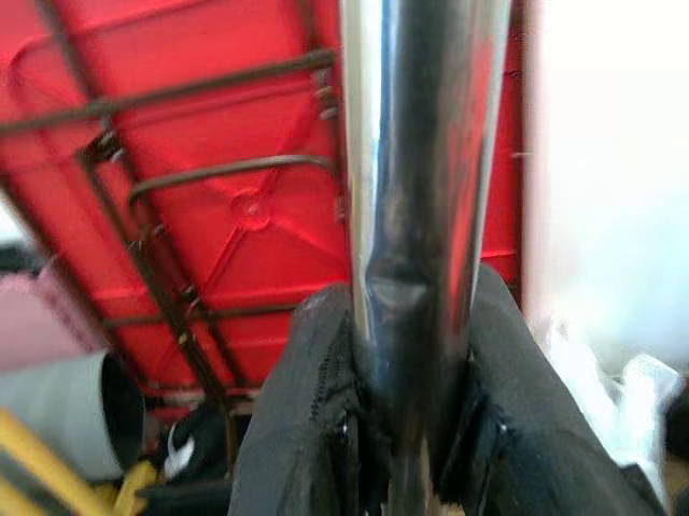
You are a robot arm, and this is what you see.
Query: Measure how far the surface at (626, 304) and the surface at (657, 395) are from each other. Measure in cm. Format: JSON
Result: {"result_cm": 20.4}
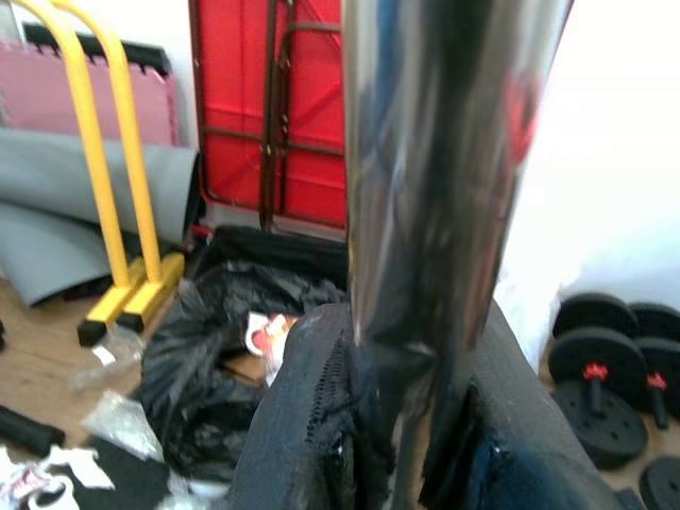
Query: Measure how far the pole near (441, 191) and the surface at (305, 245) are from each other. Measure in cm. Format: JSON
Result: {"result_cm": 94.5}
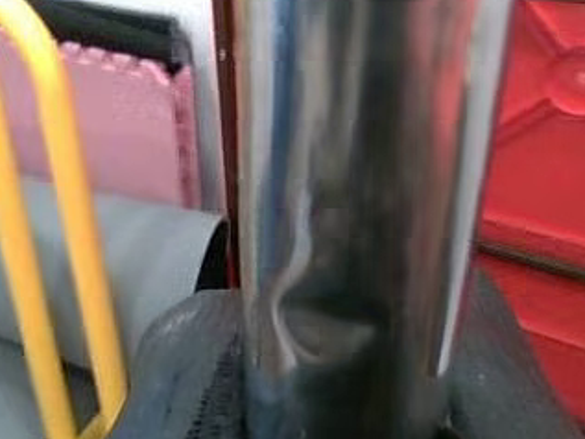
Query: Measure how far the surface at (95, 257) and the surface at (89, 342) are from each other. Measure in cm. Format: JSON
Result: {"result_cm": 13.1}
